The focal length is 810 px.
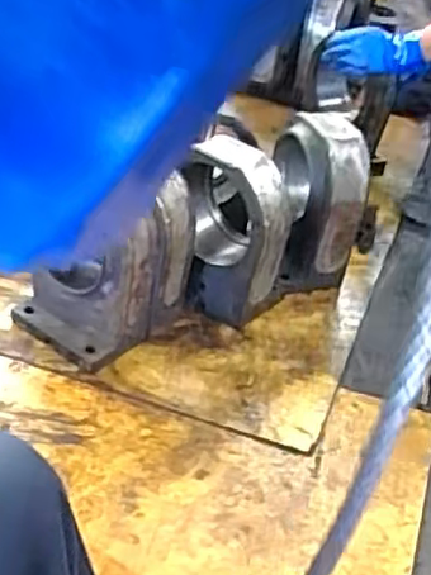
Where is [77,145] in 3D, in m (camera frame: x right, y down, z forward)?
(-0.035, -0.036, 0.213)

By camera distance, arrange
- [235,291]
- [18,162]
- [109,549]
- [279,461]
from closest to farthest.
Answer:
[18,162] → [109,549] → [279,461] → [235,291]

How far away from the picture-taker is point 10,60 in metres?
0.205

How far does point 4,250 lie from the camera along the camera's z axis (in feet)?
0.765

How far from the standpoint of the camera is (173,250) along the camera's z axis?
4.577 ft

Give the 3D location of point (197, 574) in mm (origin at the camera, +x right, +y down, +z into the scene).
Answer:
(-25, 397, 1079)

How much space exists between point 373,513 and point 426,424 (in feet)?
0.785

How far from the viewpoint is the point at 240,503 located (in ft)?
3.916

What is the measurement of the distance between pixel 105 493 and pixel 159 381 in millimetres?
268

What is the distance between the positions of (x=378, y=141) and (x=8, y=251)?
209.9cm

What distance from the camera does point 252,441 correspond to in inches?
51.25

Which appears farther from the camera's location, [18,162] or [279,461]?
[279,461]

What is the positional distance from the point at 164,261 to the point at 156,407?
0.815 ft

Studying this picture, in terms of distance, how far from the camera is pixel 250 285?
149.9 cm

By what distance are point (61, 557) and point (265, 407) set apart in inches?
33.78

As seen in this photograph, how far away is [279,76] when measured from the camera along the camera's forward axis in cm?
247.1

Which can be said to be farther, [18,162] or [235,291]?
[235,291]

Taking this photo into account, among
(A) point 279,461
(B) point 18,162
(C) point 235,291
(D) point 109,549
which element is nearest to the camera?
(B) point 18,162

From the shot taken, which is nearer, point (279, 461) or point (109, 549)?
point (109, 549)

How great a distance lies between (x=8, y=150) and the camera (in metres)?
0.214

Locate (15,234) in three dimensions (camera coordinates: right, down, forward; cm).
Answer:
(-5.6, -1.4, 23.0)

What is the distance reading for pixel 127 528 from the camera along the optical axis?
1139 millimetres

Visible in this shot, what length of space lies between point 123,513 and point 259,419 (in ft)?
0.997
